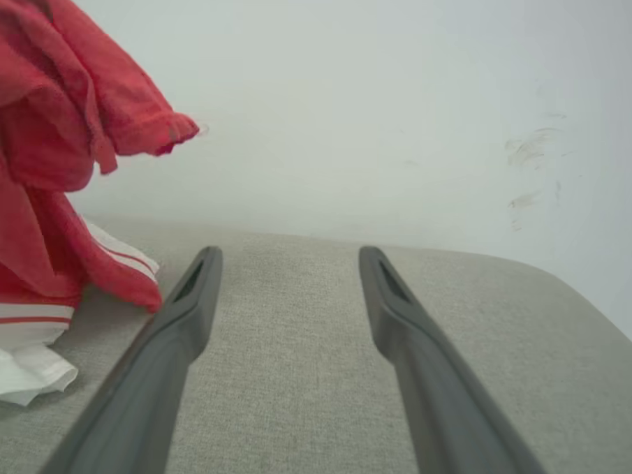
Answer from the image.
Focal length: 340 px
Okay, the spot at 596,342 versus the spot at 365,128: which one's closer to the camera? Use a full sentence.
The nearer to the camera, of the spot at 596,342 and the spot at 365,128, is the spot at 596,342.
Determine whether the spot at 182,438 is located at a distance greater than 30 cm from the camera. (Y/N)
N
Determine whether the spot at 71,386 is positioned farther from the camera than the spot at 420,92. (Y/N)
N
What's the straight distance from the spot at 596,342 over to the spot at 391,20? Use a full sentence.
The straight-line distance between the spot at 596,342 and the spot at 391,20 is 46.7 cm.
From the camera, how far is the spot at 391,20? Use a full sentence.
The camera sees the spot at 391,20 at a depth of 49.3 cm.
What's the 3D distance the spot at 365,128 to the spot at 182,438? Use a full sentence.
The segment joining the spot at 365,128 and the spot at 182,438 has a length of 50.1 cm.
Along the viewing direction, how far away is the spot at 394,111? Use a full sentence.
The estimated depth of the spot at 394,111 from the camera is 55.0 cm.
